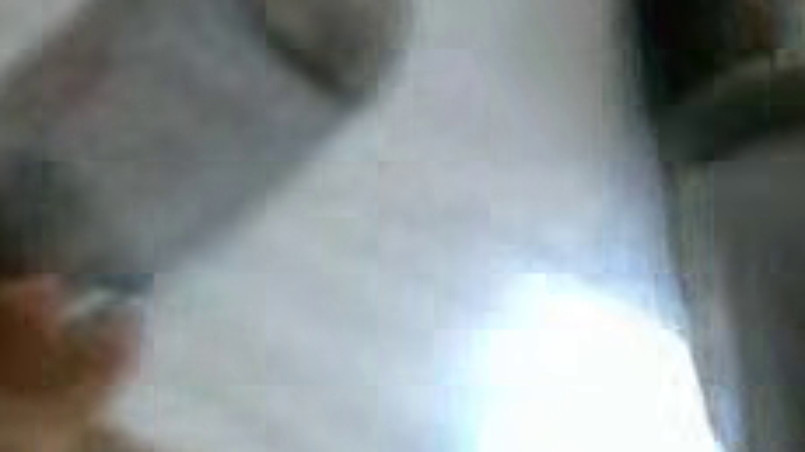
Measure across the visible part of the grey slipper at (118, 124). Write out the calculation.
Physical span ≈ 10.5 cm
Edge pixels: (43, 46), (219, 230)
Span in pixels = sqrt((219 - 43)^2 + (230 - 46)^2) = 255 px
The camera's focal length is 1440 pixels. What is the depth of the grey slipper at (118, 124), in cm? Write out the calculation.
Depth = focal length * physical span / span in pixels = 1440 * 10.5 / 255 = 59.3 cm
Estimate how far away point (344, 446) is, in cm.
64.4
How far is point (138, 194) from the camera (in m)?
0.614
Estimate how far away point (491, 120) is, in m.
0.601
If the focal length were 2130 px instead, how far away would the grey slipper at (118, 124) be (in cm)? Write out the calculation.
Depth = focal length * physical span / span in pixels = 2130 * 10.5 / 255 = 87.7 cm
